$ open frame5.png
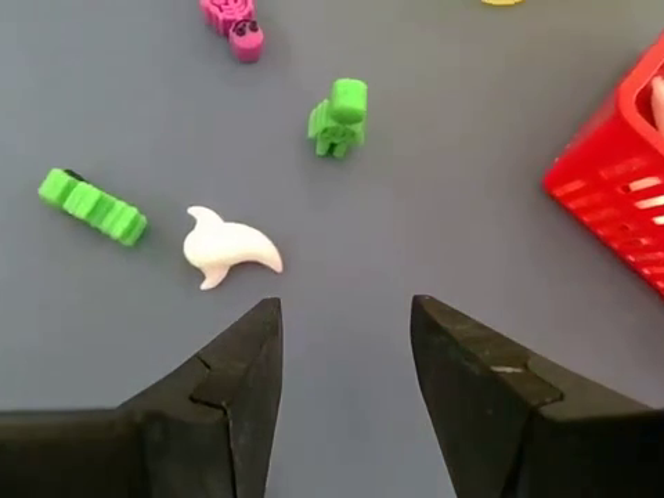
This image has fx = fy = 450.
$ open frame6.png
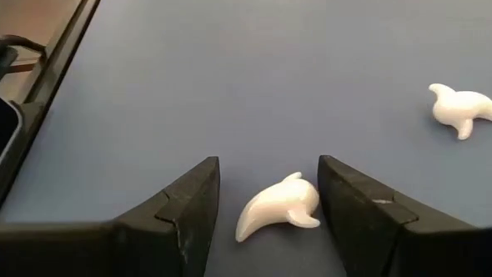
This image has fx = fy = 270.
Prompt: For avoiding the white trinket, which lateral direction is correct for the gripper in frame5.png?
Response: Right.

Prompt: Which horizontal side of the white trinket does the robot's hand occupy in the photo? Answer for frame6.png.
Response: Left.

